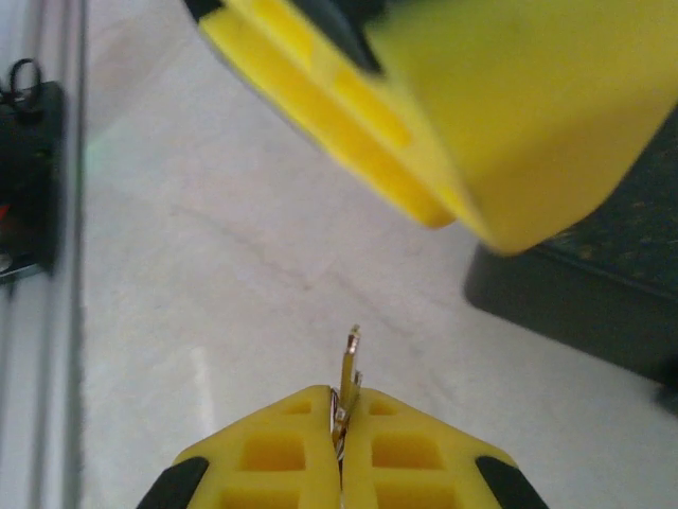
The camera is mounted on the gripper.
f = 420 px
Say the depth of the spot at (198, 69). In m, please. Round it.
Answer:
0.37 m
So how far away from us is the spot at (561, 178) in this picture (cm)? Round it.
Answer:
4 cm
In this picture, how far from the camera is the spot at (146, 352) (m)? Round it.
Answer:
0.26 m
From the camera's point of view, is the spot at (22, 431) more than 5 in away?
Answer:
yes
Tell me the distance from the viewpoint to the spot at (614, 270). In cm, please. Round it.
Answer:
15 cm
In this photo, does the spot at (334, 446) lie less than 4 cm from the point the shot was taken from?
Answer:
no
